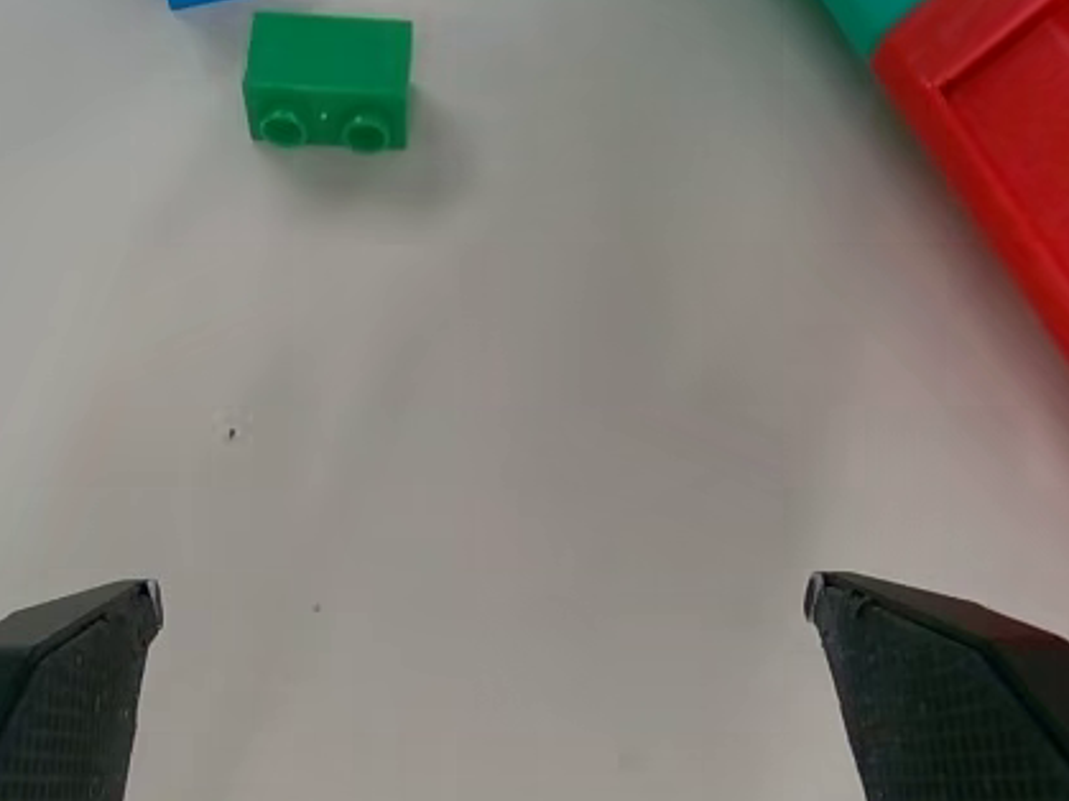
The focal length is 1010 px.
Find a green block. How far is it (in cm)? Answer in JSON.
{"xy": [330, 80], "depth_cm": 18.8}
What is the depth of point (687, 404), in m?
0.194
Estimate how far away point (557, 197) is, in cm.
20.9
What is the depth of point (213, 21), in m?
0.219
